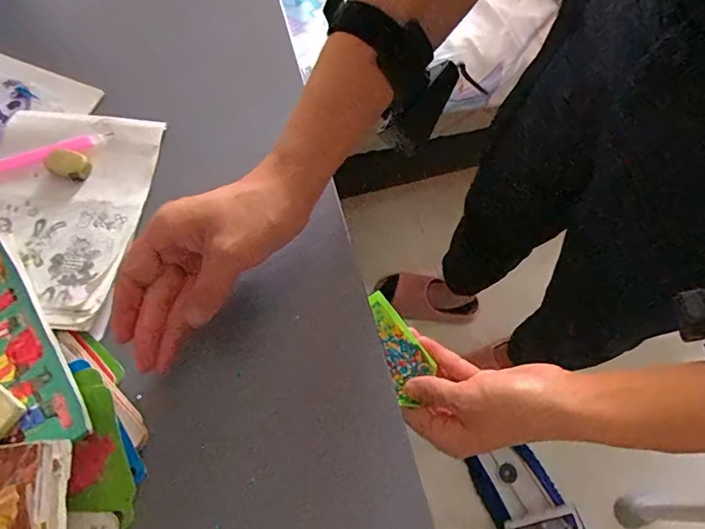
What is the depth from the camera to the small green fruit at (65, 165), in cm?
37.9
